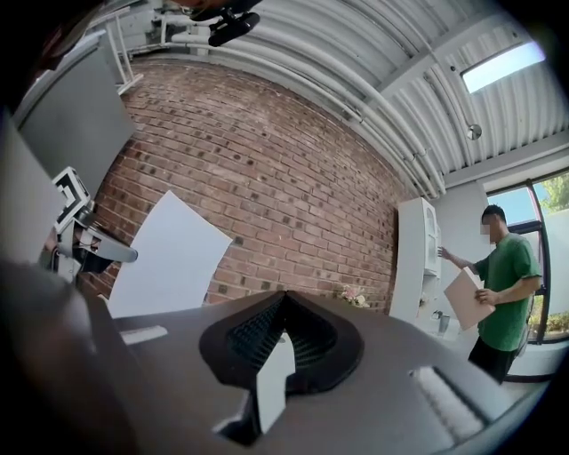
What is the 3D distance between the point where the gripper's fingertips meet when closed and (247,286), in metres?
0.56

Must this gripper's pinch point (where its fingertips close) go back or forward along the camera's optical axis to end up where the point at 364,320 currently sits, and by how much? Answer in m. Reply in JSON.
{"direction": "back", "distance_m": 0.047}

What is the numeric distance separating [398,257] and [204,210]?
149.3 cm

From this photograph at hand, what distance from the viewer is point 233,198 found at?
618mm

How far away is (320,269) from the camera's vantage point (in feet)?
2.43

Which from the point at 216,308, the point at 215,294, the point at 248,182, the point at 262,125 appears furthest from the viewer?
the point at 262,125

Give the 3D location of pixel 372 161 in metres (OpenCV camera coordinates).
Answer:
(0.875, -0.665, 1.173)

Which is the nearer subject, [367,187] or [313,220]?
[313,220]

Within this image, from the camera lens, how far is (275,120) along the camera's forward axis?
79.0 centimetres

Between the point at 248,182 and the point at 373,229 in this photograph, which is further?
the point at 373,229

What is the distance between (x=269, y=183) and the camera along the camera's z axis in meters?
0.70

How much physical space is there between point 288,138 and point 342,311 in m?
0.97

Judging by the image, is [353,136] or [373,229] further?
[353,136]

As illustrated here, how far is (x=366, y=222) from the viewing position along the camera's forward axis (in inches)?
37.99

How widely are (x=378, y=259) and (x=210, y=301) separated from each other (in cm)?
118.8

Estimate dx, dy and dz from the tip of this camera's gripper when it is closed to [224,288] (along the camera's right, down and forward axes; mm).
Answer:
(-276, 231, 435)

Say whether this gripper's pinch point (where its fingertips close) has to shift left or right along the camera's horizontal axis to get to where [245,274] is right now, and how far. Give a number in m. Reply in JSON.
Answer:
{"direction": "left", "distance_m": 0.185}

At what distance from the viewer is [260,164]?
0.70m

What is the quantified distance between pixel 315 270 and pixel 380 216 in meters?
0.82

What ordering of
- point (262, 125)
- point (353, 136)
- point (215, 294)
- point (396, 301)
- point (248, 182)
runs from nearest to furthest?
point (215, 294)
point (248, 182)
point (262, 125)
point (396, 301)
point (353, 136)

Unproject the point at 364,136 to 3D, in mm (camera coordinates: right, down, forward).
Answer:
(861, -990, 1203)

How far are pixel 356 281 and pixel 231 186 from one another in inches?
38.50

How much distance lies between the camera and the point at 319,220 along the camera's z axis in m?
0.79

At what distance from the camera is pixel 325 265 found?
0.76 m

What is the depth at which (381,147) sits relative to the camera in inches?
49.46

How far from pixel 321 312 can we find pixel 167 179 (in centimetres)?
78.7

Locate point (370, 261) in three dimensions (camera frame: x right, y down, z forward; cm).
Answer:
(64.0, 27.9, 92.1)
